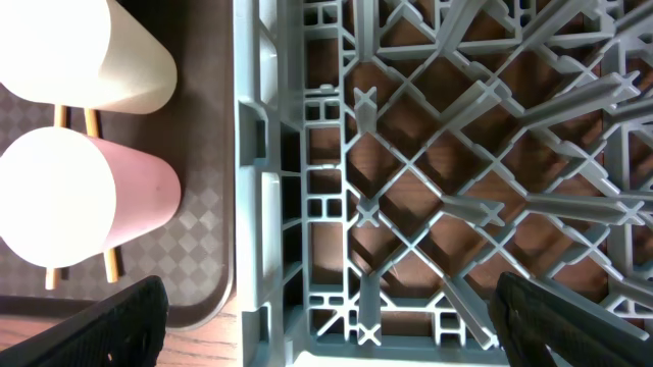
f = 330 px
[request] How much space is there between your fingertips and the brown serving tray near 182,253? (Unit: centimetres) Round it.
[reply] approximately 20 centimetres
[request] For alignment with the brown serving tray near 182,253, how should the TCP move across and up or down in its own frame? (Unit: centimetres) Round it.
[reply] 11 centimetres left, then 9 centimetres down
